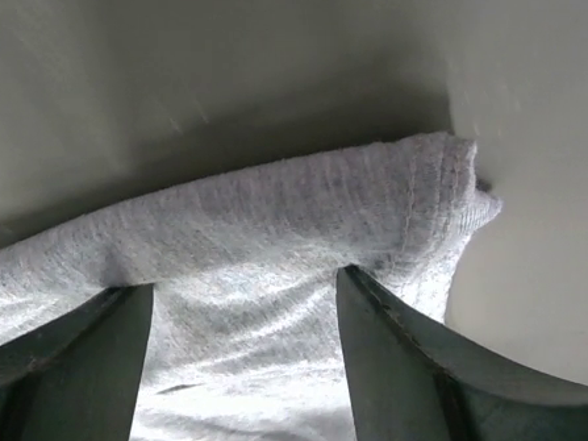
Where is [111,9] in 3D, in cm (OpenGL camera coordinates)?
(-2.8, 3.2, -7.6)

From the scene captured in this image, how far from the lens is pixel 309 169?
0.108m

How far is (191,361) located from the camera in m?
0.165

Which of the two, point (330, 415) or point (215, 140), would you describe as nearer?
point (215, 140)

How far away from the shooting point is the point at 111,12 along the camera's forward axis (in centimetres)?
7.6

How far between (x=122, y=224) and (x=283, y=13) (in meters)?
0.062

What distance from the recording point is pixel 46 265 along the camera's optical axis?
0.123m

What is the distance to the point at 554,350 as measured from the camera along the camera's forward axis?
23.9 cm

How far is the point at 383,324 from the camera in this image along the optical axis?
0.102m

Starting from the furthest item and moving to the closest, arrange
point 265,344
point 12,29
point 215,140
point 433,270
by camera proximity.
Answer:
point 265,344, point 433,270, point 215,140, point 12,29

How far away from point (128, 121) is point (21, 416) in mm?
55

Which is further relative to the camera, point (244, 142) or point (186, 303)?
point (186, 303)

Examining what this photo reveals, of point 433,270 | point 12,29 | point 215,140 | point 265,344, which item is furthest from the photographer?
point 265,344

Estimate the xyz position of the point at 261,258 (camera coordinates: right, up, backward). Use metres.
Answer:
(-0.008, -0.009, -0.125)

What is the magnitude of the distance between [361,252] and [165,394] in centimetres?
10.7

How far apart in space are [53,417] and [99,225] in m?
0.052

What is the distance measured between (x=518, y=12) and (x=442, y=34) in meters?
0.012

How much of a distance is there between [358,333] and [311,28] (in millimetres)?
71

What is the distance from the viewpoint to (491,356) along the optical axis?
8.8cm

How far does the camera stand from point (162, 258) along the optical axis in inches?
4.76

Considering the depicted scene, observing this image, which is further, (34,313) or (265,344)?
(265,344)

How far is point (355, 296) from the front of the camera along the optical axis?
0.408 feet

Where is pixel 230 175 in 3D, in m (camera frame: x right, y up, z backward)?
(-0.014, 0.010, -0.111)
